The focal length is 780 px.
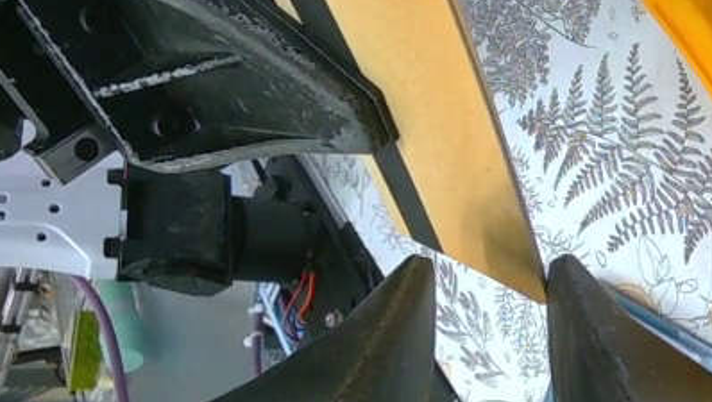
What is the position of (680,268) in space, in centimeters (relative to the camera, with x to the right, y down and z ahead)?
(14.7, 3.1, 33.4)

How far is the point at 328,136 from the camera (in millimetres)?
167

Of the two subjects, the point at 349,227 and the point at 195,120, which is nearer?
the point at 195,120

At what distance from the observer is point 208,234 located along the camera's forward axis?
530mm

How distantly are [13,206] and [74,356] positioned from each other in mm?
594

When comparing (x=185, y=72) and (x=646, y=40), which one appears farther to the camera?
(x=646, y=40)

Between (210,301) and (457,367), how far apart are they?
370mm

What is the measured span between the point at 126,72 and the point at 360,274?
36.8 centimetres

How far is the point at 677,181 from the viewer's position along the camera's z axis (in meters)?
0.341

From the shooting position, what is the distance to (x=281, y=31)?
157 mm

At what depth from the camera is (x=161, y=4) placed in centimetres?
18.1

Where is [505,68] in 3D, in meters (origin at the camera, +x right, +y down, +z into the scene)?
(0.089, -0.079, 0.453)

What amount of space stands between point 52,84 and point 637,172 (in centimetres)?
26.1

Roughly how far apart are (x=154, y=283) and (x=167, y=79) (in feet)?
1.180

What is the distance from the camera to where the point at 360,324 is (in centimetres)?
10.5

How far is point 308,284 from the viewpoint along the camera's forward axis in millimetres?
603

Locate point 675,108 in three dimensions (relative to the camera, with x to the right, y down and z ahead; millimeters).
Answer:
(151, -44, 346)

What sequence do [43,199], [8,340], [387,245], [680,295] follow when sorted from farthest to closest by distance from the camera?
[8,340] > [387,245] > [43,199] > [680,295]

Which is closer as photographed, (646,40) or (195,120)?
(195,120)

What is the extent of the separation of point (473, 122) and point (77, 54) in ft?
0.338

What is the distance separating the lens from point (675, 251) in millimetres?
338

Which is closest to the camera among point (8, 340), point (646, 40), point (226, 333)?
point (646, 40)

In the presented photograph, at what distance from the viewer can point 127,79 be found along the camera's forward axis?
0.638 ft
